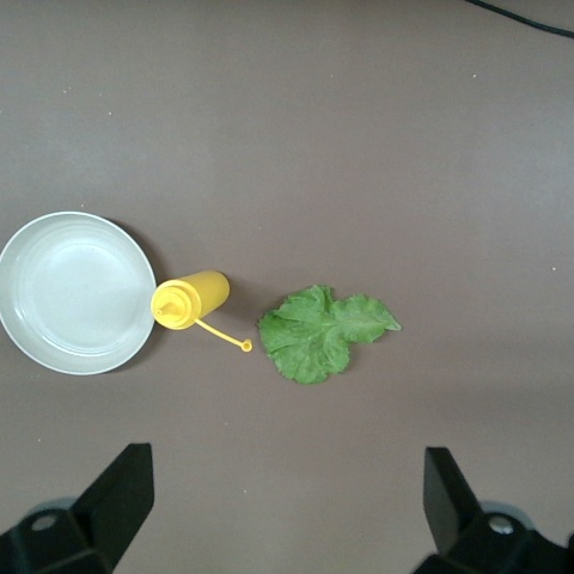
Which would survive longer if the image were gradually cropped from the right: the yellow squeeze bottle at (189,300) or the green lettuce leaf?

the yellow squeeze bottle

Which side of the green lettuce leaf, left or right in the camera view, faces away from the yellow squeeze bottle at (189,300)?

right

